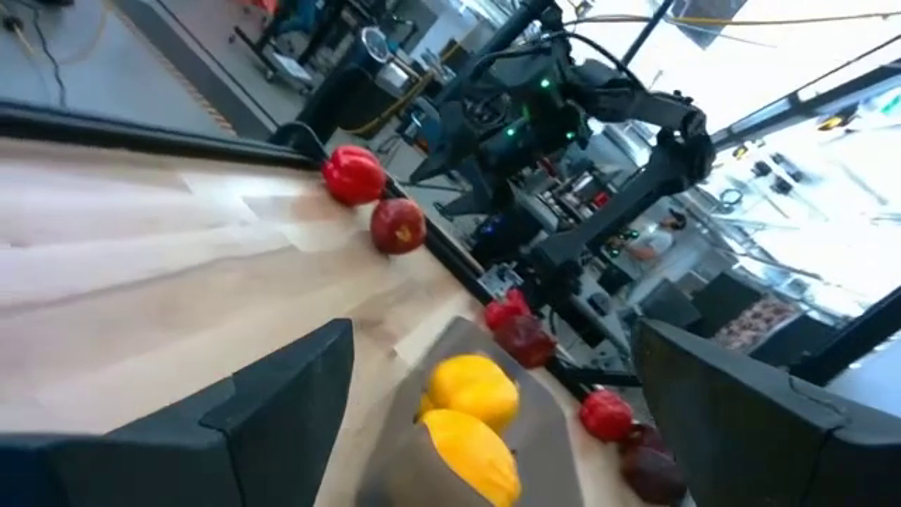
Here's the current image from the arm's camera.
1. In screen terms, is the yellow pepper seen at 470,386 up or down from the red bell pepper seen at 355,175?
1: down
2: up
1: down
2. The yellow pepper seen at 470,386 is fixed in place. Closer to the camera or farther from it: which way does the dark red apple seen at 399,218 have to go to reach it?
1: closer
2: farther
1: closer
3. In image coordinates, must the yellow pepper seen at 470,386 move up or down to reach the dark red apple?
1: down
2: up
2: up
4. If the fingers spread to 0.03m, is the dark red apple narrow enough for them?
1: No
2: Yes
1: No
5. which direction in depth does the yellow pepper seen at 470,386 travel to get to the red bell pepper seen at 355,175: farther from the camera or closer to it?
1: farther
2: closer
1: farther
